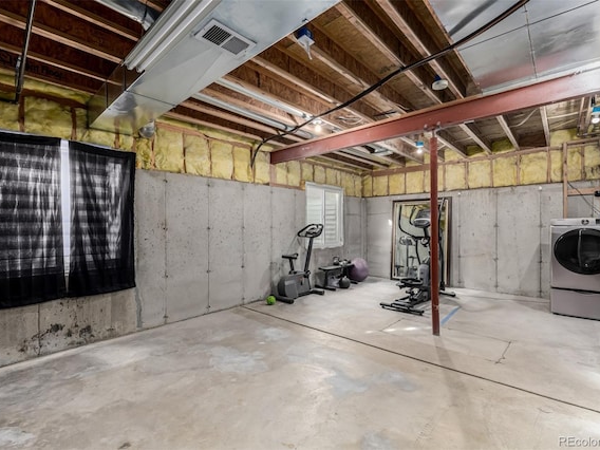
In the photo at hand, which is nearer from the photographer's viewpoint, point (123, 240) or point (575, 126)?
point (123, 240)

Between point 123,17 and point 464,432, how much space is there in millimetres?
3828

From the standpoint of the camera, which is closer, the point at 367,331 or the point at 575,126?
the point at 367,331

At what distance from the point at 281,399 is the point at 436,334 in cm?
233

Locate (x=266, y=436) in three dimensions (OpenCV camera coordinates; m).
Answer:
(-0.22, 1.37, 1.90)

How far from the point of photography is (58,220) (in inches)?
124

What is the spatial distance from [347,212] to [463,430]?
5783 millimetres

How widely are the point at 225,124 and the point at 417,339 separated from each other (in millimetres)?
3955

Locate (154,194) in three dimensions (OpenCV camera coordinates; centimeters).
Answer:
(-200, -41, 398)

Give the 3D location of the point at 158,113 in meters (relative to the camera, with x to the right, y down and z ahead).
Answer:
(-1.49, -1.17, 3.06)

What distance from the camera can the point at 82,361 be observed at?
2939 mm

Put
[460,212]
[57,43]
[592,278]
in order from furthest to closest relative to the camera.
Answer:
[460,212], [592,278], [57,43]

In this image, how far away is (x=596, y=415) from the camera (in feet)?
7.09

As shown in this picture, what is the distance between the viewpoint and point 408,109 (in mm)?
4051

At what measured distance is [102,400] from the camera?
7.42ft

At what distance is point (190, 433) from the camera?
1917 millimetres

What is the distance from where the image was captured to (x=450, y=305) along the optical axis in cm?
512

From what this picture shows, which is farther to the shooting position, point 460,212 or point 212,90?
point 460,212

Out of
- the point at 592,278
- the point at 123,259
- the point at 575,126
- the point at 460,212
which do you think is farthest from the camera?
the point at 460,212

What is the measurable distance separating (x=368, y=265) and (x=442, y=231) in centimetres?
204

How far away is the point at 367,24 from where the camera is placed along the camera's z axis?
229 centimetres

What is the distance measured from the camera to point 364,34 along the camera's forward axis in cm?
238

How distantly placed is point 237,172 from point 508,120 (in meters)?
4.57
